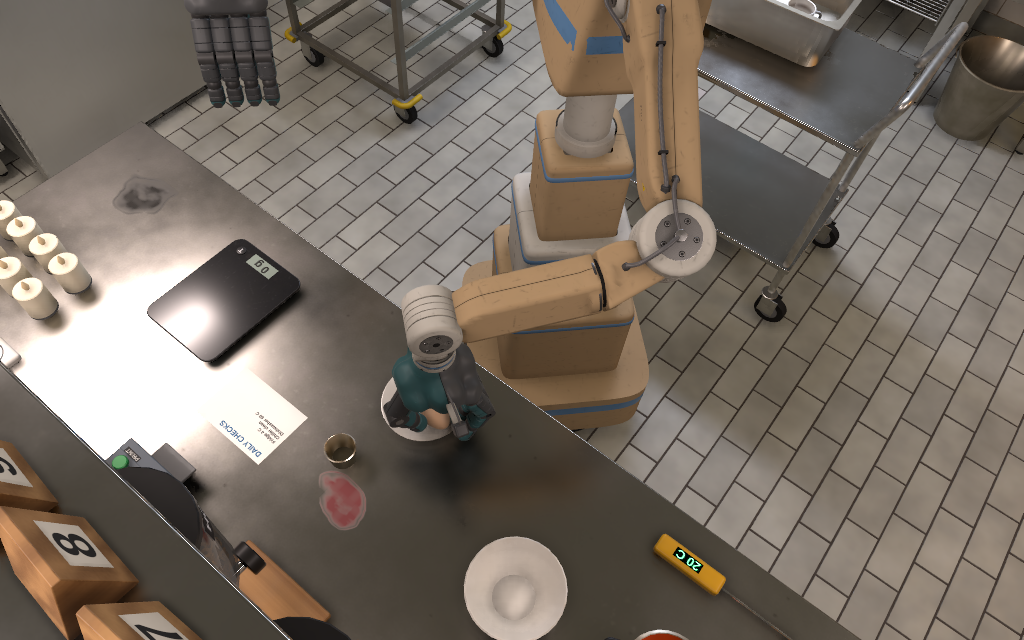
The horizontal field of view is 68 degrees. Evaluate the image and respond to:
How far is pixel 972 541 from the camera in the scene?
2.114 metres

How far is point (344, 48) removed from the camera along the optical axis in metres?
3.120

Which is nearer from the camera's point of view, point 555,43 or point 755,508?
point 555,43

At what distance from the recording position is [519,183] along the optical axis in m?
1.802

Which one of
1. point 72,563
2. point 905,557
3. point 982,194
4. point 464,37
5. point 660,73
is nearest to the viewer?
point 72,563

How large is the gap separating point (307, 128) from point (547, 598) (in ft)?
7.409

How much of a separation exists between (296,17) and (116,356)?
2015 millimetres

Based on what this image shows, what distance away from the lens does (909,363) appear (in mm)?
2423

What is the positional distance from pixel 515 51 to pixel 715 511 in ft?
6.659

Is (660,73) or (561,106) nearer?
(660,73)

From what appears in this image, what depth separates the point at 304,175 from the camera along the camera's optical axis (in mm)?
2729

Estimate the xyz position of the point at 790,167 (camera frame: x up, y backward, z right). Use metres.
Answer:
(0.503, -2.509, 0.919)

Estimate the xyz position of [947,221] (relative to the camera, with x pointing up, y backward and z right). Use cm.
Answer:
(35.8, -276.5, 158.4)

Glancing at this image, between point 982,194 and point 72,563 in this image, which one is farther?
point 982,194

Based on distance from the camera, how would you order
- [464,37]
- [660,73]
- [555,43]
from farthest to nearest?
[464,37] → [555,43] → [660,73]

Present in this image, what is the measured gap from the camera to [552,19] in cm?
124.0

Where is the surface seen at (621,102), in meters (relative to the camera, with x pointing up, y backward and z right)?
(0.866, -3.026, 0.436)

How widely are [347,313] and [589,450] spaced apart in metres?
0.489

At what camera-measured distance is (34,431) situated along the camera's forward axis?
1.784ft

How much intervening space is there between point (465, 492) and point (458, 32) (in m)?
2.519

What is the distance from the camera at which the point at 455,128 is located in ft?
9.511

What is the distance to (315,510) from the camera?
1.156m

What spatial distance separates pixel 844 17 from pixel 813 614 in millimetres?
1483
